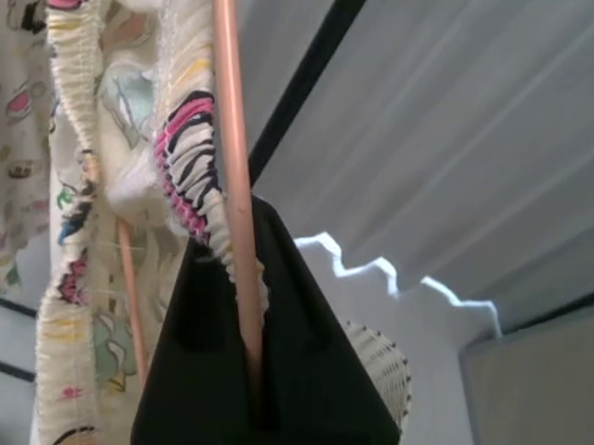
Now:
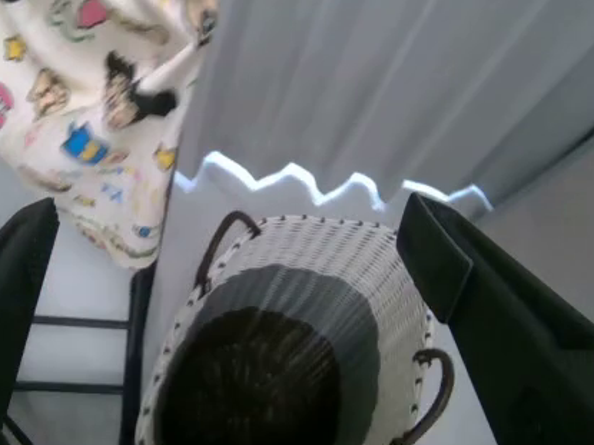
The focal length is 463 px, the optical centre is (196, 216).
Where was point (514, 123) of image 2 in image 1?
[540, 258]
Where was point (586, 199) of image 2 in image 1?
[584, 351]
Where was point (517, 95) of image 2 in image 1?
[548, 234]
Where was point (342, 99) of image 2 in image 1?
[384, 194]
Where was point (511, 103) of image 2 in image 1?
[541, 240]
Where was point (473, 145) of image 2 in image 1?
[496, 265]
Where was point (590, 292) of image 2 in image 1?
[564, 438]
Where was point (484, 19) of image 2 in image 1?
[531, 163]
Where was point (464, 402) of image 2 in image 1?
out of view
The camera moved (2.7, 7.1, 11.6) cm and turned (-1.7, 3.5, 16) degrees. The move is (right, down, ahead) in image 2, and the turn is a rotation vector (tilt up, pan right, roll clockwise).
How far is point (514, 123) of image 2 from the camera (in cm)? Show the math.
Match in image 1: (540, 258)
Lens distortion: small
Without the rotation = (540, 258) rotated by (1.7, -3.5, -16) degrees = (495, 154)
Disparity in y = 154 - 123 = 31 px
Pixels from centre = 154 - 216 = -62 px
Depth = (focal length × move down - pixels from centre × move ahead) / disparity = (463 × 7.1 - (-62) × 11.6) / 31 = (3287.3 - (-719.2)) / 31 = 4006.5 / 31 = 129.2 cm
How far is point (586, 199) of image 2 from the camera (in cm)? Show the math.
Match in image 1: (584, 351)
Lens distortion: too large to triangulate
Depth by eye ≈ 105.8 cm
